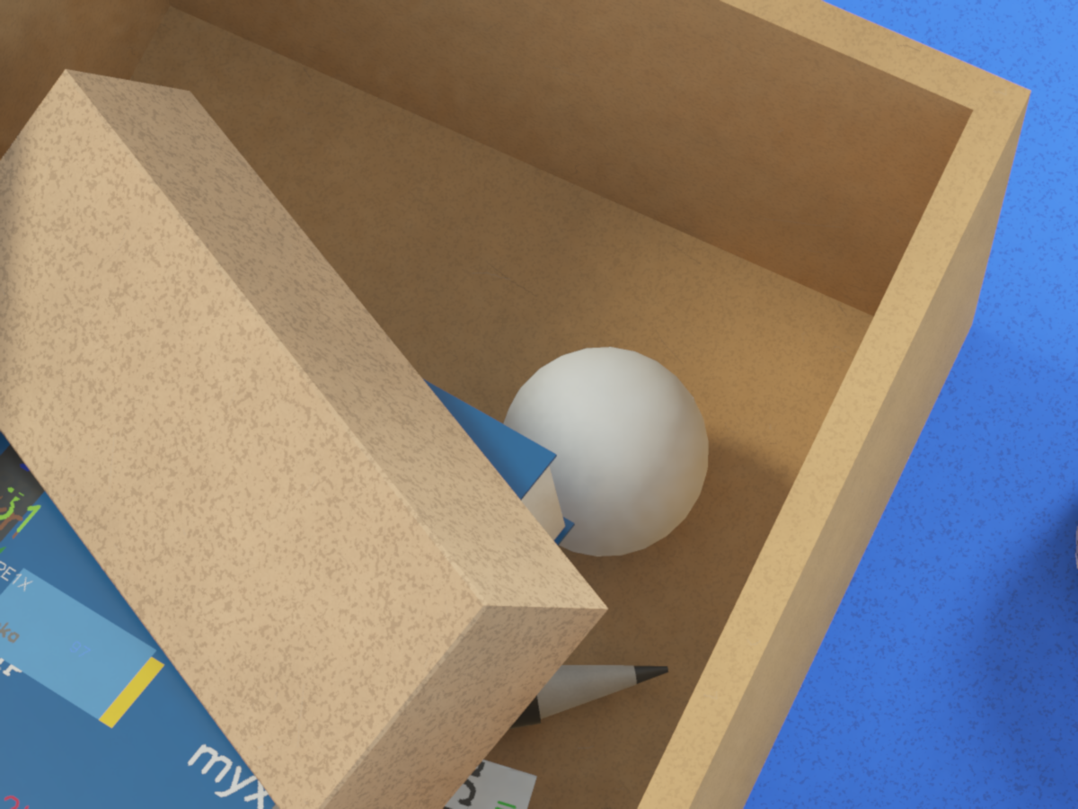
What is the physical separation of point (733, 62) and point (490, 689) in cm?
18.2

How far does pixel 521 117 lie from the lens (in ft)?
3.91

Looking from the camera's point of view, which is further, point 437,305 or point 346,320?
point 437,305

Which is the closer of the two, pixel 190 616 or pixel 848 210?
pixel 190 616

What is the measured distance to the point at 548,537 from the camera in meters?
1.03

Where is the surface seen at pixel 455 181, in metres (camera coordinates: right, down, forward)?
(-0.024, -0.064, 1.221)

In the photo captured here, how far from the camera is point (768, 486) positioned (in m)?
1.19

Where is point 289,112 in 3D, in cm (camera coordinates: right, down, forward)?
(-7.2, -8.4, 122.8)

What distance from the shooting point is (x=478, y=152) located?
122.4 cm

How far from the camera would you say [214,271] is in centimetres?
103.4

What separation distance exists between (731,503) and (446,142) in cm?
13.5

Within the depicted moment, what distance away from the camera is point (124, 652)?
1.05m

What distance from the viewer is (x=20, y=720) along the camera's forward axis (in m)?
1.04

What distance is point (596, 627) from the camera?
3.866 feet

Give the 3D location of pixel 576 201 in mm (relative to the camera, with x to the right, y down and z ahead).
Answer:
(11, -58, 1219)

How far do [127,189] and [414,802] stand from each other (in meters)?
0.17

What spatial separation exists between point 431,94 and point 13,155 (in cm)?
16.9

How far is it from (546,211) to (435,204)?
0.03 meters

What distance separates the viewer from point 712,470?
3.913ft

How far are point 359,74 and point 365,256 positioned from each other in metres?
0.05
